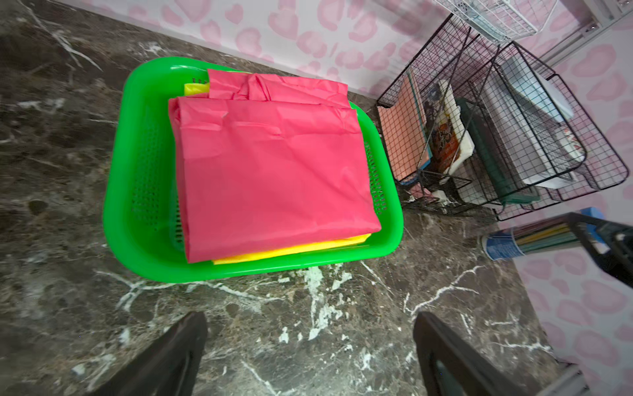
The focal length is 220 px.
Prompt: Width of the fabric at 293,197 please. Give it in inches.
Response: Close to 10.1 inches.

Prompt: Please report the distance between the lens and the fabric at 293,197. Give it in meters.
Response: It's about 0.267 meters away.

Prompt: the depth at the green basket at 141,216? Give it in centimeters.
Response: The depth is 24.3 centimeters.

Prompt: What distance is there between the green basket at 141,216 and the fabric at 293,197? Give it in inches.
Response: ~6.6 inches

